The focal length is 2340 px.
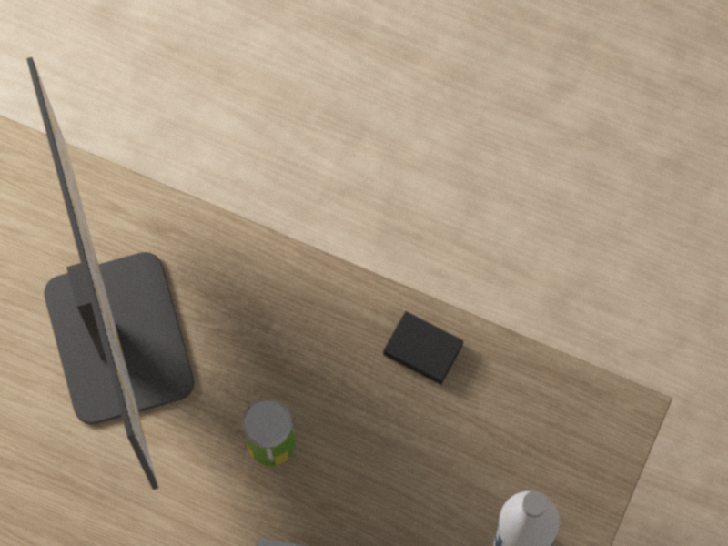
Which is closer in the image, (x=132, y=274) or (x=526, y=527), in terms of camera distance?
(x=526, y=527)

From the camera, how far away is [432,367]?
3.194 m

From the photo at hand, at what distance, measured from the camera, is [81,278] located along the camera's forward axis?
297.1 cm

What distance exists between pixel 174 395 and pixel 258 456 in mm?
158

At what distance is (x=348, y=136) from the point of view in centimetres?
399.5

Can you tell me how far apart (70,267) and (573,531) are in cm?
76.8

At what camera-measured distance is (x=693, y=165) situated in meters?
3.973

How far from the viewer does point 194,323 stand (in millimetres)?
3243

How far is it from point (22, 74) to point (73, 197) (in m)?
1.173

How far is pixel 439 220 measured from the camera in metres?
3.949

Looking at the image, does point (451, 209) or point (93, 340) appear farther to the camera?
point (451, 209)

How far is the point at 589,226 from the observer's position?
3.943 meters

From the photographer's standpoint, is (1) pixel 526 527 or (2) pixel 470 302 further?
(2) pixel 470 302

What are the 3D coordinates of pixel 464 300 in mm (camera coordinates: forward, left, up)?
(3907, -168, -46)

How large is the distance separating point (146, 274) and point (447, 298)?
79.2cm

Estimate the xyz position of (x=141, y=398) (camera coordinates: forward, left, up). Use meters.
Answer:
(3.202, 0.305, -0.172)

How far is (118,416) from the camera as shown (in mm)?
3196
